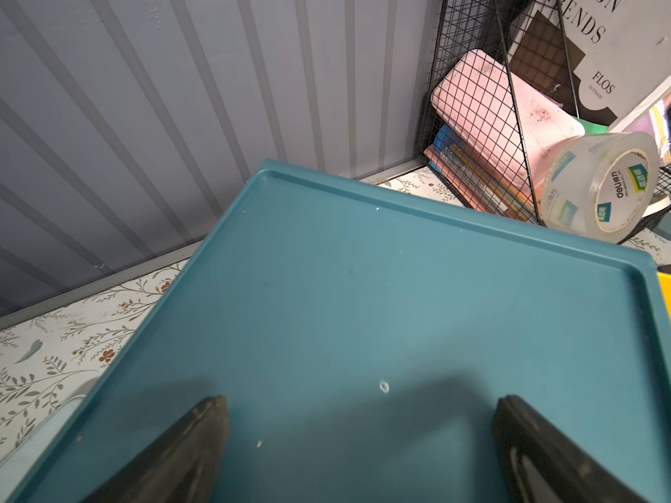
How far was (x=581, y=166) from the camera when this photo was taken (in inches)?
10.36

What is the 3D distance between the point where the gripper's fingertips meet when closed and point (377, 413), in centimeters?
0.8

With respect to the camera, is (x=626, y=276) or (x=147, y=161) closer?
(x=626, y=276)

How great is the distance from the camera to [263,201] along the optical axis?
0.16 meters

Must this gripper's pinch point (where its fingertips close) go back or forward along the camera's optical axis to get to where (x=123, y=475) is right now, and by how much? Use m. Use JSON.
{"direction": "back", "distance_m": 0.028}

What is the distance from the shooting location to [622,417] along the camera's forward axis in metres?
0.09

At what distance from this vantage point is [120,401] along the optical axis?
0.11 meters

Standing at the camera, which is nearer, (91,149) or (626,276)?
(626,276)

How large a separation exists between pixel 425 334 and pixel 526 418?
0.136 ft

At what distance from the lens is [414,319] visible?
0.12 meters

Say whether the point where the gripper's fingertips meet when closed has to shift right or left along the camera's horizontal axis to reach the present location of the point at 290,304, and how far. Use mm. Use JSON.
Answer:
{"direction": "left", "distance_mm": 26}

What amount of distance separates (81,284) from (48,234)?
0.10m

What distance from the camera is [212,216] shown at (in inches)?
17.45

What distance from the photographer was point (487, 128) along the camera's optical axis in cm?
35.3

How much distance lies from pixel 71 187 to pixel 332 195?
34.6cm

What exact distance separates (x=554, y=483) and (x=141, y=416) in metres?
0.12

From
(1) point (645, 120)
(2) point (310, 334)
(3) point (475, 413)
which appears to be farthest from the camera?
(1) point (645, 120)

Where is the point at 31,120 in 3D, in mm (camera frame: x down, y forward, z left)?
(-114, 283, 280)

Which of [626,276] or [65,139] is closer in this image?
[626,276]

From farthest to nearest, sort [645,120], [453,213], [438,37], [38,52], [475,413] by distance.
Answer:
[438,37]
[645,120]
[38,52]
[453,213]
[475,413]

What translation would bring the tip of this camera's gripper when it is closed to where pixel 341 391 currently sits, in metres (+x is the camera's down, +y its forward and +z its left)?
(-0.002, 0.007, 0.005)

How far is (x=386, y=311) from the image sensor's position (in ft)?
0.39

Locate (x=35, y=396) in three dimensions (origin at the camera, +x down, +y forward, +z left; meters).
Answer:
(0.148, 0.336, 0.326)

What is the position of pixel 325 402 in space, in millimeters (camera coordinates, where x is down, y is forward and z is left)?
(50, 101, 3)

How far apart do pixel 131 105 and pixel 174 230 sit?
0.17 meters

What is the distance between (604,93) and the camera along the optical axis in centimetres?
28.3

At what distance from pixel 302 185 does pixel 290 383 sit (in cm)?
9.9
